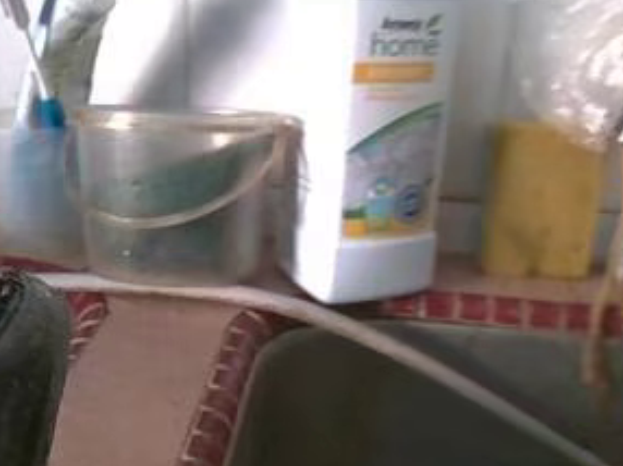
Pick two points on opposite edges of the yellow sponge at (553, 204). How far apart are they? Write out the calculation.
Real size ≈ 6.4 cm
Endpoints: (490, 195), (599, 211)
Size in pixels = √((599 - 490)² + (211 - 195)²) = 110 px
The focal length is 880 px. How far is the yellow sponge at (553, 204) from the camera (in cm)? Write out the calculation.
Distance from the camera = focal length · real size / size in pixels = 880 · 6.4 / 110 = 51.2 cm
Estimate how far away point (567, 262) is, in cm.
52.1
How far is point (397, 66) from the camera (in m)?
0.437
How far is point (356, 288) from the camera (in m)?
0.473
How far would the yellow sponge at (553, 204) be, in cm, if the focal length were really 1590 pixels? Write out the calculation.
Distance from the camera = focal length · real size / size in pixels = 1590 · 6.4 / 110 = 92.5 cm
